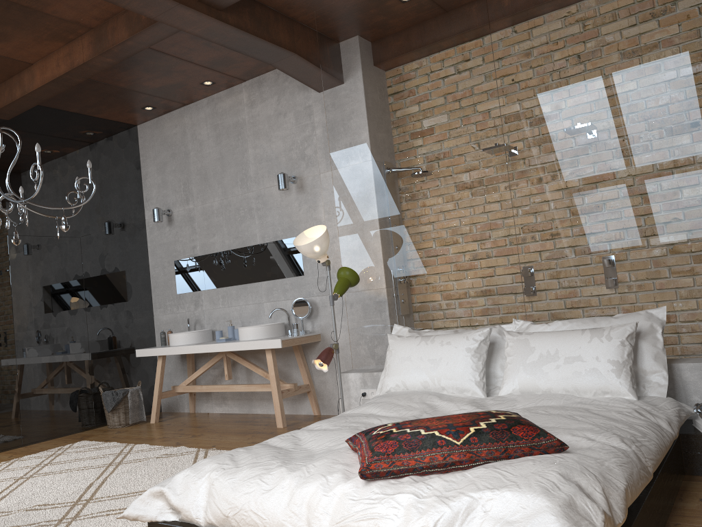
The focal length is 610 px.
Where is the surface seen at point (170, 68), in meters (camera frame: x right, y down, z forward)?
(-1.69, -1.82, 5.68)

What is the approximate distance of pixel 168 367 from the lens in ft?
22.7

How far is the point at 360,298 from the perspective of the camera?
4.66 m

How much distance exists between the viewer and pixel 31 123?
242 inches

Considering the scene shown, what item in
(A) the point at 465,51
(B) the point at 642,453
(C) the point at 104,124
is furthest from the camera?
(C) the point at 104,124

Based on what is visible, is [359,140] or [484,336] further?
[359,140]

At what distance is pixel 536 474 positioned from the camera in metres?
1.89

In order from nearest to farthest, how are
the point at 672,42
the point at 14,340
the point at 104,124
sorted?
the point at 672,42 < the point at 14,340 < the point at 104,124

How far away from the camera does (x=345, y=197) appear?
15.5 feet

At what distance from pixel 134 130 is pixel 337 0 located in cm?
347

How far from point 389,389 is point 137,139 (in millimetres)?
4922

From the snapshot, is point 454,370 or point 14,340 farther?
point 14,340

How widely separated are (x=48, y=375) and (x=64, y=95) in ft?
9.08

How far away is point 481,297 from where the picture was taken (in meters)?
4.10

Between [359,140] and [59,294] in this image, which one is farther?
[59,294]

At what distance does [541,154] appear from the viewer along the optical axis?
387cm

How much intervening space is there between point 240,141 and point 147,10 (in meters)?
2.27

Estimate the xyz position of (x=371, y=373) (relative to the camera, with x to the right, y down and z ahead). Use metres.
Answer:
(0.15, 0.79, 4.36)

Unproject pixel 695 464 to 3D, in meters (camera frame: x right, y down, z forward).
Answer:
(1.66, 0.97, 2.93)

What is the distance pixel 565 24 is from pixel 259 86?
3.24m

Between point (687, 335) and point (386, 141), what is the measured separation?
2.37 meters

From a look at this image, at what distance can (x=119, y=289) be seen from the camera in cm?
673

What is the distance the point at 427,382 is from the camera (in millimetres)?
3618
